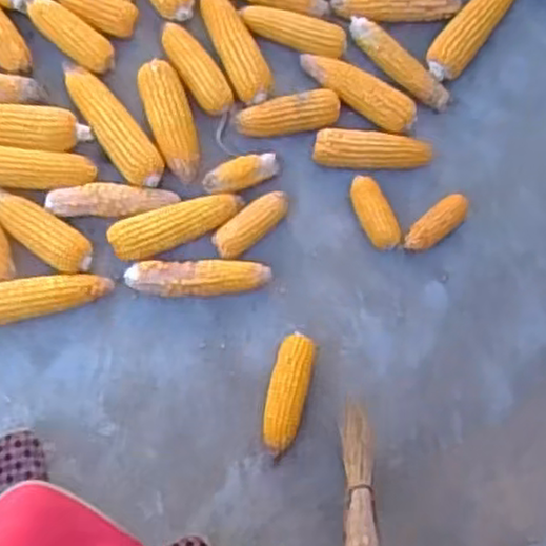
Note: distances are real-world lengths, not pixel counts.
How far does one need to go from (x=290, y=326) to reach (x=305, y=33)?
48.2cm

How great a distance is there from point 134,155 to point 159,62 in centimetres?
15.3

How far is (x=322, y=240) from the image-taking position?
123.4cm

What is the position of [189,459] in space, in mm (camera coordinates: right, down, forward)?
(-125, 282, 1158)

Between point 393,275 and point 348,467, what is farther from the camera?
point 393,275

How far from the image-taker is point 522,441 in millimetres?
1213

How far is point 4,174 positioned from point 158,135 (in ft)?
0.764

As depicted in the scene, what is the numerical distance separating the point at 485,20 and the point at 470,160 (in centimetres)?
23.1

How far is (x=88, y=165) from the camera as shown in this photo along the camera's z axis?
3.862 feet

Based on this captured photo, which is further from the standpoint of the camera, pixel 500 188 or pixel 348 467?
pixel 500 188

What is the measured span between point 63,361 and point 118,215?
9.25 inches

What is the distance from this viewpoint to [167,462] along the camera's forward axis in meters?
1.150

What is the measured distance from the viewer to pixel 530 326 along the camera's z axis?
1254 mm

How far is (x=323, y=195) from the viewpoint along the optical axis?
124.4 centimetres

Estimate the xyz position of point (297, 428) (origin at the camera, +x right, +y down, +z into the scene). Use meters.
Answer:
(0.037, 0.235, 1.155)

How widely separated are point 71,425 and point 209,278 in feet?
0.977

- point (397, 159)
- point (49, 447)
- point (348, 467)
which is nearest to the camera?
point (348, 467)

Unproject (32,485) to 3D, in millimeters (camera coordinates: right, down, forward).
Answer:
(-219, 193, 701)

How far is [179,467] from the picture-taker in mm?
1153

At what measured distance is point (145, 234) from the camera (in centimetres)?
114.3

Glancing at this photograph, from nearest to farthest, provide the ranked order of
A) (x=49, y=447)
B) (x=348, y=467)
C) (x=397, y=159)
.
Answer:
1. (x=348, y=467)
2. (x=49, y=447)
3. (x=397, y=159)

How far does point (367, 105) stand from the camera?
1.241m
